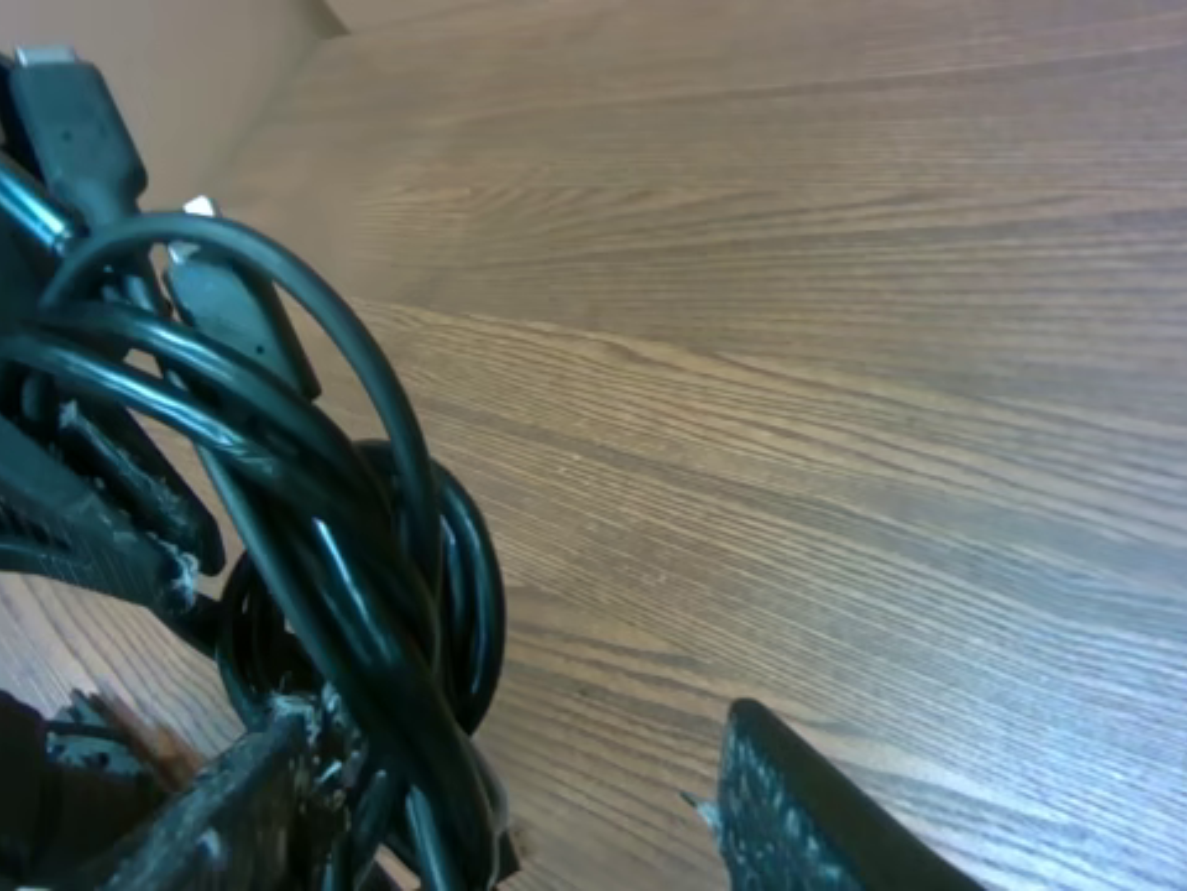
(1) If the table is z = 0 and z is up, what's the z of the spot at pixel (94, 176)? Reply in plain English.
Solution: Its height is 12.7 in.
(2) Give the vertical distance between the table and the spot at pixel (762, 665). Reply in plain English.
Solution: It's 0.0 in up.
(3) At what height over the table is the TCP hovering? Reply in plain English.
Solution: I'd estimate 10.6 in.
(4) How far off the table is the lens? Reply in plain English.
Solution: The camera is at 14.0 in.
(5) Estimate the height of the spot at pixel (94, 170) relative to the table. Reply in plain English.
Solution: Its height is 12.7 in.
